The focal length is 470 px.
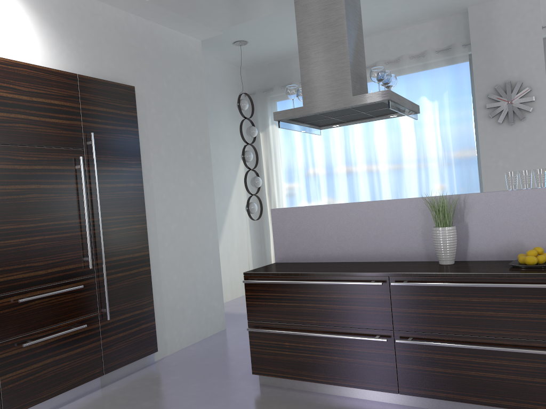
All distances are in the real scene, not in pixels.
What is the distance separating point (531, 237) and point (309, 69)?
2.00 metres

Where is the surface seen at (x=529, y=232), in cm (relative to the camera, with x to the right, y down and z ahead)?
(160, 18, 296)

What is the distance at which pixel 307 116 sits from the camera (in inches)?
154

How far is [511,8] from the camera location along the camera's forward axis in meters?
5.48

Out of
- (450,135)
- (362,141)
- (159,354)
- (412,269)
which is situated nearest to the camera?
(412,269)

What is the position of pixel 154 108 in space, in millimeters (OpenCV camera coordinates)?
(-1136, -922, 4528)

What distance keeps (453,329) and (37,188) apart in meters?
2.93

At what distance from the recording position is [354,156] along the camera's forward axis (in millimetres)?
6645

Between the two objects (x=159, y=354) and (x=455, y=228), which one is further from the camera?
(x=159, y=354)

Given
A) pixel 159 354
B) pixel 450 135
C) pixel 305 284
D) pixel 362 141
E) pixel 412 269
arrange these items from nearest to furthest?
pixel 412 269 → pixel 305 284 → pixel 159 354 → pixel 450 135 → pixel 362 141

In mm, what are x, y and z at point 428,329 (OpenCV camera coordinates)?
(933, 751, 2840)

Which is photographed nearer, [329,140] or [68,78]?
[68,78]

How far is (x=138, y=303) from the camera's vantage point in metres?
4.10

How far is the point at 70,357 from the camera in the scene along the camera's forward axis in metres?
3.51

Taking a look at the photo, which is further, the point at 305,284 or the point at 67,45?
the point at 67,45

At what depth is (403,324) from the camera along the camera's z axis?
2915mm

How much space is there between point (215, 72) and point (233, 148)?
3.71ft

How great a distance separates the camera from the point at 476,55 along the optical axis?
5687 millimetres

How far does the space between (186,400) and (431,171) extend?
425cm

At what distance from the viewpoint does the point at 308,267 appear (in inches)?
138

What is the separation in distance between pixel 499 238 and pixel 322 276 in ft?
3.81

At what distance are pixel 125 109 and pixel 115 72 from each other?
1.14 feet

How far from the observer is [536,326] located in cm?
255
